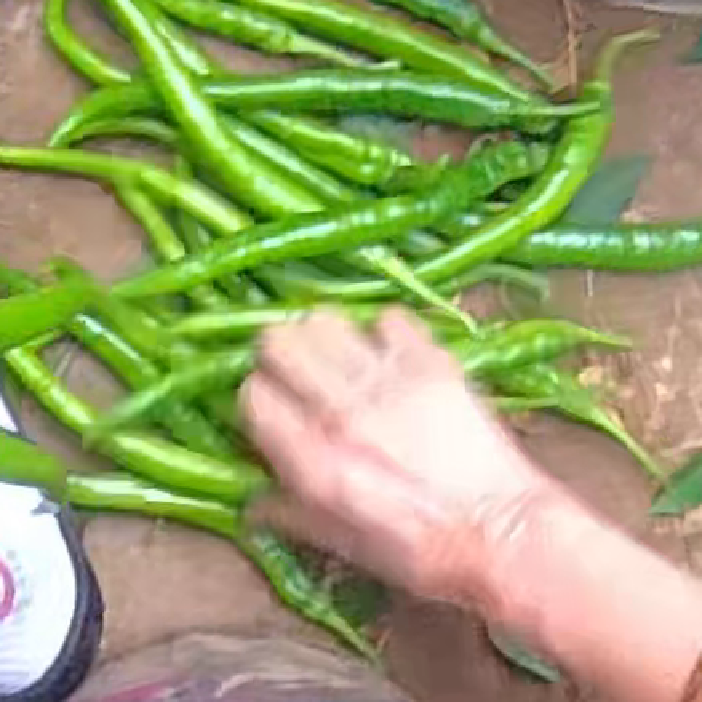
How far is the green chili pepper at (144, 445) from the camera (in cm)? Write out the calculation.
Opposite edges: (3, 360), (253, 496)
Physical size: about 13.2 cm
Apparent size = sqrt((253 - 3)^2 + (496 - 360)^2) = 285 px
Focal length: about 1140 px
Depth = focal length * physical size / apparent size = 1140 * 13.2 / 285 = 52.8 cm
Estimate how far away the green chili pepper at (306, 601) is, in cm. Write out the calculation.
Opposite edges: (239, 535), (377, 656)
Physical size: about 8.7 cm
Apparent size = sqrt((377 - 239)^2 + (656 - 535)^2) = 184 px
Depth = focal length * physical size / apparent size = 1140 * 8.7 / 184 = 53.9 cm
